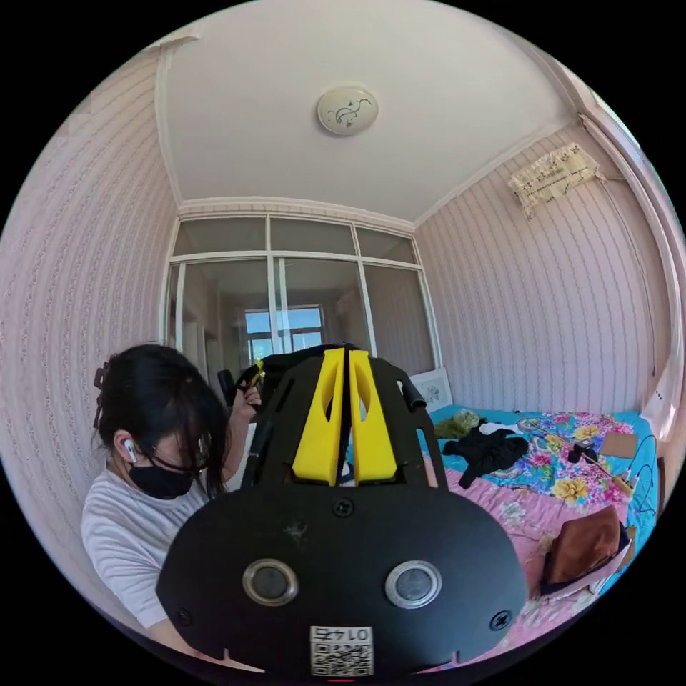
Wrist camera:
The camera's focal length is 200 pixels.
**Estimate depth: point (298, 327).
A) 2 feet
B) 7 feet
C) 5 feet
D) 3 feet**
B

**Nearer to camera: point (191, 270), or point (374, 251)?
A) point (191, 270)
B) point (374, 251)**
A

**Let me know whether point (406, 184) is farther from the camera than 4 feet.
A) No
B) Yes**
B

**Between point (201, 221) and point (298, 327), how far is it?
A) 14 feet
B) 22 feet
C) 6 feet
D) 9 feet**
C

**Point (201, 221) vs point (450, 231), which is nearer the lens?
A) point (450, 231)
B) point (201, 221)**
B

